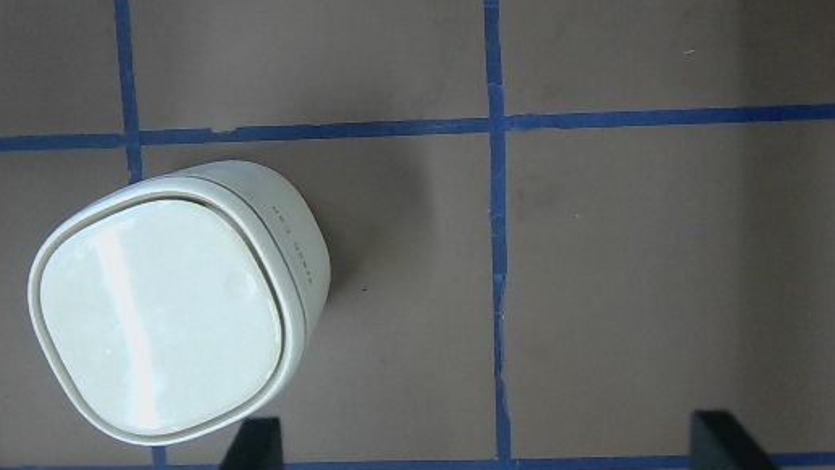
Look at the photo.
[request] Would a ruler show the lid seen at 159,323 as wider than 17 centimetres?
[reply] nope
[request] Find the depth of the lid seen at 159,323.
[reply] around 0.372 metres
